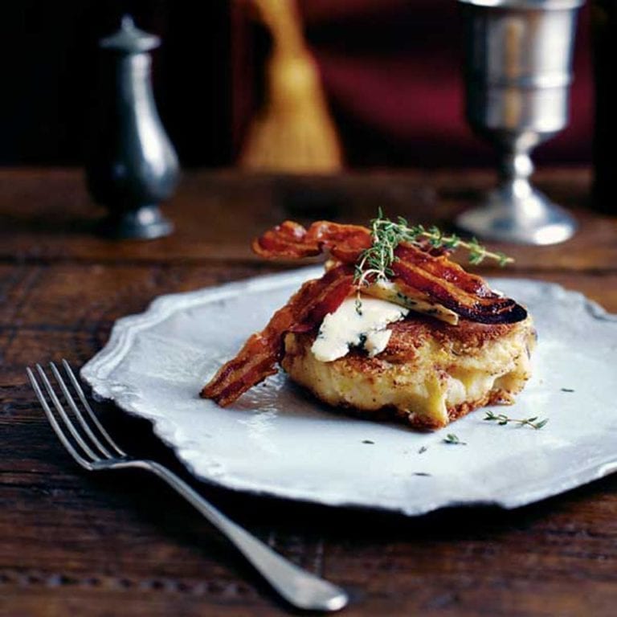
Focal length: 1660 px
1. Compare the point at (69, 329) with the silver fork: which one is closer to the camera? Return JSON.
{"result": "silver fork"}
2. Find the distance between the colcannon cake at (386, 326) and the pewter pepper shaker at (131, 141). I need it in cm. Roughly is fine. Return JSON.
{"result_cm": 31}
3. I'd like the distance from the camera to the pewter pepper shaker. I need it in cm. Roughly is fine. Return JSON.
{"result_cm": 87}
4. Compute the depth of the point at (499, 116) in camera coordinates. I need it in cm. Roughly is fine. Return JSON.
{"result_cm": 90}
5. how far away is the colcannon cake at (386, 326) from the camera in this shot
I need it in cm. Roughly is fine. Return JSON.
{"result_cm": 61}
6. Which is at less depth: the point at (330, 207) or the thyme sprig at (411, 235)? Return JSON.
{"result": "thyme sprig at (411, 235)"}
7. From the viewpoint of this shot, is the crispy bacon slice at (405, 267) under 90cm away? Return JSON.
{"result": true}
